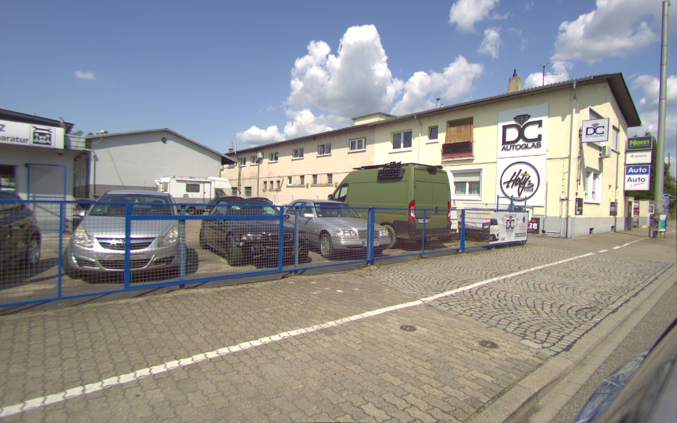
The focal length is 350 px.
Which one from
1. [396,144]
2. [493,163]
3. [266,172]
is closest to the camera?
[493,163]

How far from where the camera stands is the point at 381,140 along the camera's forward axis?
26.1 meters

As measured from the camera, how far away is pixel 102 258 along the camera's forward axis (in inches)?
206

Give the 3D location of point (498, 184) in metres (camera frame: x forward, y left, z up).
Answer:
(19.52, -9.15, 1.25)

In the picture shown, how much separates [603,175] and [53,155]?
25502 millimetres

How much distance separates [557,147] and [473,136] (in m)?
4.43

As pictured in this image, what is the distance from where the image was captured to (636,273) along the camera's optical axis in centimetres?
804

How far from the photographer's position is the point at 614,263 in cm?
937

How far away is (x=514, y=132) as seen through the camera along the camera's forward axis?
61.8ft

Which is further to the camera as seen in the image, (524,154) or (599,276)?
(524,154)

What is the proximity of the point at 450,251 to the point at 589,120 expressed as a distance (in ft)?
38.2

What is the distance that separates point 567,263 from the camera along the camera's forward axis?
8.89m

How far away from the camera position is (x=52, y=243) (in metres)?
4.06

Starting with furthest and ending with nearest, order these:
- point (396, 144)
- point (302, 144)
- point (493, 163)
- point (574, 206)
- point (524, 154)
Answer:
point (302, 144), point (396, 144), point (493, 163), point (524, 154), point (574, 206)

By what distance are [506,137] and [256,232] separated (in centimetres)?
1758

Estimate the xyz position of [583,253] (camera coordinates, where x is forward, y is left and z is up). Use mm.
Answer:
(11134, -7919, -1397)

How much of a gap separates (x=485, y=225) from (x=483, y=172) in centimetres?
774

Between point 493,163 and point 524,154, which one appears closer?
point 524,154

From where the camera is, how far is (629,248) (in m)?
13.4

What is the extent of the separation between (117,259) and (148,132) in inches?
1190

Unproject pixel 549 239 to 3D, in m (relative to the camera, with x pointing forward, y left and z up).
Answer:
(16.00, -9.86, -1.39)

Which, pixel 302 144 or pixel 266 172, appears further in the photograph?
pixel 266 172

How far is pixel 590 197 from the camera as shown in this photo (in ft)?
59.9
